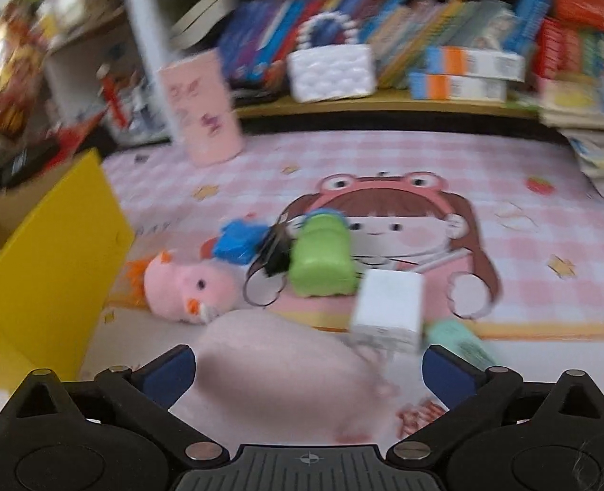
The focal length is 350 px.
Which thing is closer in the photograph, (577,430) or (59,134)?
(577,430)

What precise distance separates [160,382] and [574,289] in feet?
0.958

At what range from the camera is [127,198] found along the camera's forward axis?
1.584ft

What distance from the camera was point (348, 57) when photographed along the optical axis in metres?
0.477

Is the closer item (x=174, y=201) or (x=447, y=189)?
(x=447, y=189)

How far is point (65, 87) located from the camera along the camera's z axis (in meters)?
0.710

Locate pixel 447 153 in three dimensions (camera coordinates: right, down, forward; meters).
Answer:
(0.186, -0.120, 0.419)

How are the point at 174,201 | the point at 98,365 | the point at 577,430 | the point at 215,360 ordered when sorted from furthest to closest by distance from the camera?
the point at 174,201 → the point at 98,365 → the point at 215,360 → the point at 577,430

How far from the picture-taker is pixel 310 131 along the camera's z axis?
0.567 meters

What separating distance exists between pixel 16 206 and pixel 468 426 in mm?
493

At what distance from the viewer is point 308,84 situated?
0.509m

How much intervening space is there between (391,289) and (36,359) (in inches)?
10.52

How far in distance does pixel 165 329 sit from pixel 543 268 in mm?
317

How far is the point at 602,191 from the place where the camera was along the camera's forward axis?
0.966 feet

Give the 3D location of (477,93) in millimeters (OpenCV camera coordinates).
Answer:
(260, -232, 450)

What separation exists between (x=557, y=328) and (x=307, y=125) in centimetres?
48.4

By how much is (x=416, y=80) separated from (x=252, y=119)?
0.296 metres

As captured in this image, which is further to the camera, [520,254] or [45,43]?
[45,43]

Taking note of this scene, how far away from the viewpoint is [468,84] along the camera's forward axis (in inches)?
17.54

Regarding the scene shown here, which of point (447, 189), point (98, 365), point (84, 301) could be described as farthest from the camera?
point (447, 189)

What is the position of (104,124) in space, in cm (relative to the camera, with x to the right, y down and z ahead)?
(-45.8, -28.5, 69.6)

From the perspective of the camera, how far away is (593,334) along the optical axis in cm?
18.7

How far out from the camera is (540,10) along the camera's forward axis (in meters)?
0.364
